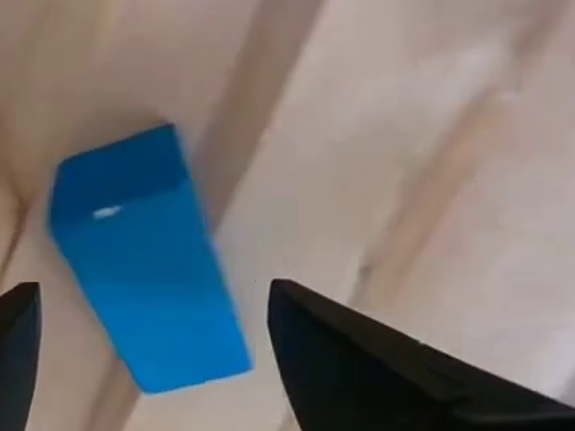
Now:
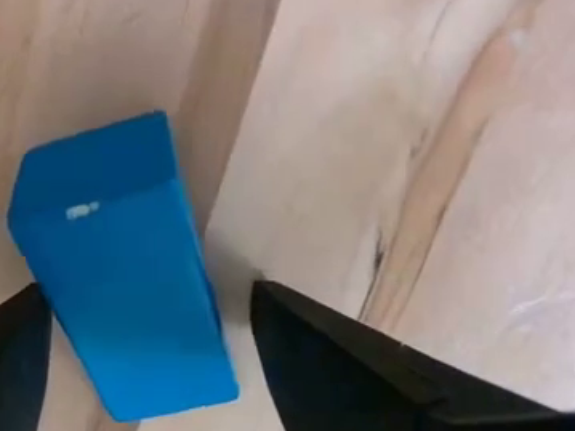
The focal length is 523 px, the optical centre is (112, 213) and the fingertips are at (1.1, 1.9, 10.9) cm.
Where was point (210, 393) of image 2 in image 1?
[225, 365]
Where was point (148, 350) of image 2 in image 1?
[166, 320]
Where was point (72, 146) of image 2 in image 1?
[103, 156]
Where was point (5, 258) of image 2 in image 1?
[42, 236]
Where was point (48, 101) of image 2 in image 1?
[93, 110]
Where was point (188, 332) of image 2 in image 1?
[203, 313]
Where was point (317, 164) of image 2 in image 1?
[324, 185]
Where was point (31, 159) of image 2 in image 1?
[67, 167]
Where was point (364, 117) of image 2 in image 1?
[367, 148]
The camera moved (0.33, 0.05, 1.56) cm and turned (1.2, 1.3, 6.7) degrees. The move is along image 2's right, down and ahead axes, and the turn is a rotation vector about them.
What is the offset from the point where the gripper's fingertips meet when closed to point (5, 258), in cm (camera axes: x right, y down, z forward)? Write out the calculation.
Same point in image 1: (42, 236)
Lens distortion: small
Without the rotation = (42, 236) rotated by (-1.2, -1.3, -6.7) degrees = (34, 256)
Disparity in x = 34 − 5 = 29 px
Pixels from centre = 34 − 112 = -78 px
Depth = (focal length × move right − pixels from centre × move ahead) / disparity = (523 × 0.33 − (-78) × 1.56) / 29 = (172.59 − (-121.68)) / 29 = 294.27 / 29 = 10.1 cm
Right of the camera = (x − centre x) × depth / focal length = (5 − 112) × 10.1 / 523 = -2.1 cm
Down from the camera = (y − centre y) × depth / focal length = (258 − 213) × 10.1 / 523 = 0.9 cm
From the fingertips = (right, down, depth) − fingertips = (-2.1, 0.9, 10.1) − (1.1, 1.9, 10.9) = (-3.2, -1.0, -0.8) cm
If I closed now, would that point be between the fingertips? maybe
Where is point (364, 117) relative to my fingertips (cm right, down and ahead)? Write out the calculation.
Same point in image 1: (367, 148)
Lens distortion: small
Without the rotation = (367, 148) rotated by (-1.2, -1.3, -6.7) degrees = (343, 131)
Disparity in x = 343 − 364 = -21 px
Pixels from centre = 343 − 112 = 231 px
Depth = (focal length × move right − pixels from centre × move ahead) / disparity = (523 × 0.33 − 231 × 1.56) / (-21) = (172.59 − 360.36) / (-21) = -187.77 / (-21) = 8.9 cm
Right of the camera = (x − centre x) × depth / focal length = (364 − 112) × 8.9 / 523 = 4.3 cm
Down from the camera = (y − centre y) × depth / focal length = (117 − 213) × 8.9 / 523 = -1.6 cm
From the fingertips = (right, down, depth) − fingertips = (4.3, -1.6, 8.9) − (1.1, 1.9, 10.9) = (3.2, -3.5, -2.0) cm
If I closed now, would that point be between the fingertips? no
